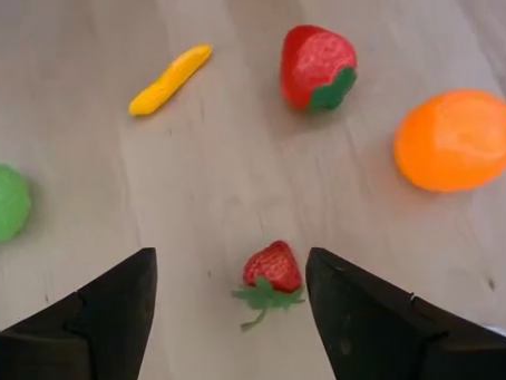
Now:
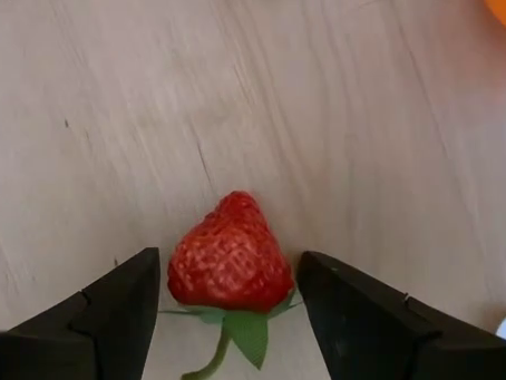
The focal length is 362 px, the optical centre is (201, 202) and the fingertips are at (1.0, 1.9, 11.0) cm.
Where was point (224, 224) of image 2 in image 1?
[274, 250]
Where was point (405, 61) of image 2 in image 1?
[363, 186]
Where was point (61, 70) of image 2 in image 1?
[193, 171]
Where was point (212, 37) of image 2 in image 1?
[271, 166]
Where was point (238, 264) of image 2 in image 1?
[281, 267]
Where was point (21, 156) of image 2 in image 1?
[165, 211]
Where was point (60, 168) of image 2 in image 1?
[186, 219]
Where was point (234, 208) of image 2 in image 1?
[279, 246]
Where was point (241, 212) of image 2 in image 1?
[282, 247]
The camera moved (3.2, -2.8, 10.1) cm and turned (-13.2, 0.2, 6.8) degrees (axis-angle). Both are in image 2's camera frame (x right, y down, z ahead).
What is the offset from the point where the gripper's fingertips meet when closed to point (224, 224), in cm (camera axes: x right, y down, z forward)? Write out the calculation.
Match in image 1: (274, 250)
Lens distortion: small
Without the rotation = (274, 250) rotated by (13.2, -0.2, -6.8) degrees = (273, 157)
Disparity in y = 157 - 224 = -67 px
Pixels from centre = 157 - 202 = -45 px
Depth = (focal length × move down - pixels from centre × move ahead) / disparity = (362 × (-2.8) - (-45) × 10.1) / (-67) = (-1013.6 - (-454.5)) / (-67) = -559.1 / (-67) = 8.3 cm
Right of the camera = (x - centre x) × depth / focal length = (224 - 201) × 8.3 / 362 = 0.5 cm
Down from the camera = (y - centre y) × depth / focal length = (224 - 202) × 8.3 / 362 = 0.5 cm
Offset = (right, down, depth) - fingertips = (0.5, 0.5, 8.3) - (1.0, 1.9, 11.0) = (-0.5, -1.4, -2.7) cm
Between the fingers? no
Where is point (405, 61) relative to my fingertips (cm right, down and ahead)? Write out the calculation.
Match in image 1: (363, 186)
Lens distortion: small
Without the rotation = (363, 186) rotated by (13.2, -0.2, -6.8) degrees = (360, 80)
Disparity in x = 360 - 405 = -45 px
Pixels from centre = 360 - 201 = 159 px
Depth = (focal length × move right - pixels from centre × move ahead) / disparity = (362 × 3.2 - 159 × 10.1) / (-45) = (1158.4 - 1605.9) / (-45) = -447.5 / (-45) = 9.9 cm
Right of the camera = (x - centre x) × depth / focal length = (405 - 201) × 9.9 / 362 = 5.6 cm
Down from the camera = (y - centre y) × depth / focal length = (61 - 202) × 9.9 / 362 = -3.9 cm
Offset = (right, down, depth) - fingertips = (5.6, -3.9, 9.9) - (1.0, 1.9, 11.0) = (4.6, -5.8, -1.1) cm
Between the fingers? no
